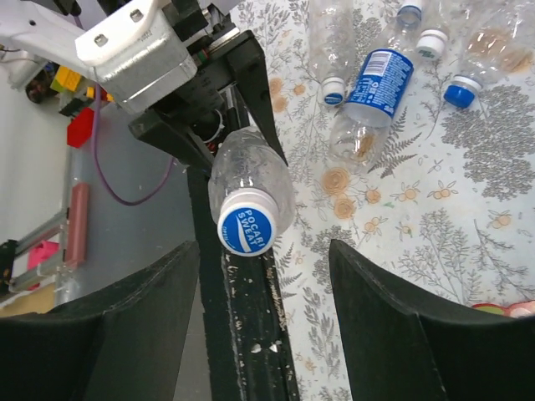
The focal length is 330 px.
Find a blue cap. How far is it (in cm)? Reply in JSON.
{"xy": [457, 95], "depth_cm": 35.5}
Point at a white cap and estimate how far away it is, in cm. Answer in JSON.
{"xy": [433, 39], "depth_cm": 37.3}
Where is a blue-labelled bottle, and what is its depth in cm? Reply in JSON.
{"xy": [361, 129], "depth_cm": 41.5}
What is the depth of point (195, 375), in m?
0.485
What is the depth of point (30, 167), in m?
2.076
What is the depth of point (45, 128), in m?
2.237
